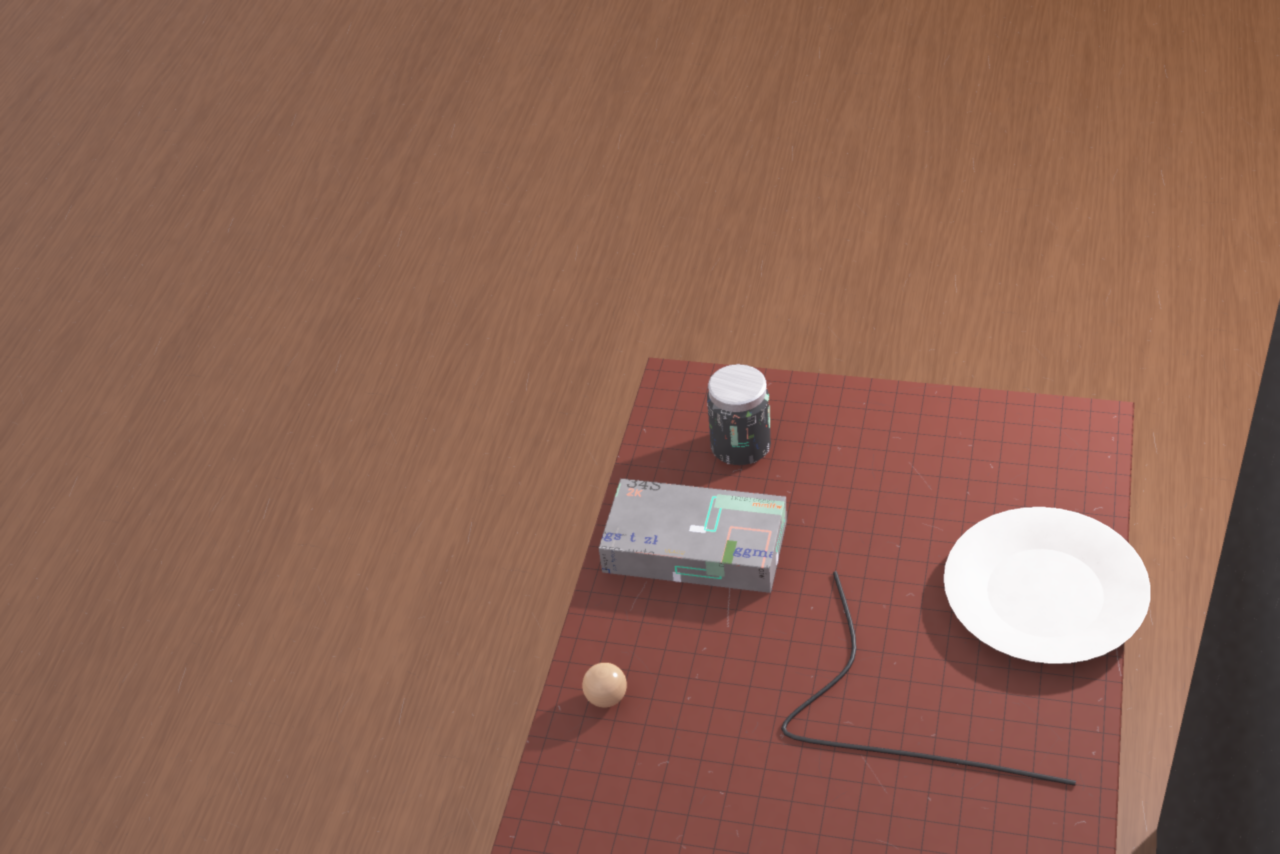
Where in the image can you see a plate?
(1047, 585)

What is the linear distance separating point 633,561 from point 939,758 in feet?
1.230

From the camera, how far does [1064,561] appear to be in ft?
5.848

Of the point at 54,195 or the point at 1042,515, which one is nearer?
the point at 1042,515

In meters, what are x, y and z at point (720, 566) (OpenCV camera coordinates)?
(0.082, 0.142, 1.777)

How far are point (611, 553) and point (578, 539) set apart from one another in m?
1.210

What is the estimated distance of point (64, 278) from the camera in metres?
3.635

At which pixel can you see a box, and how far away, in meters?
[694,535], 1.801 meters

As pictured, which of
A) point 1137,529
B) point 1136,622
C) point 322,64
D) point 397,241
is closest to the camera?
point 1136,622

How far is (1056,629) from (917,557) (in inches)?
6.41

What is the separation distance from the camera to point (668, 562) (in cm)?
179.1

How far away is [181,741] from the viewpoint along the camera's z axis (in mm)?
2776

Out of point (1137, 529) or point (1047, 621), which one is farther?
point (1137, 529)

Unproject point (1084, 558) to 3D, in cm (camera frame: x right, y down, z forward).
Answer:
(45.2, 13.4, 178.1)

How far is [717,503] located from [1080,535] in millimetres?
373

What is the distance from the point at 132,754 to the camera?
276.6 centimetres

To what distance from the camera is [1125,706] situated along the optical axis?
267.5 cm

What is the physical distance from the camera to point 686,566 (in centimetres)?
179.0

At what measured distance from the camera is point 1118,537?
177.8 cm
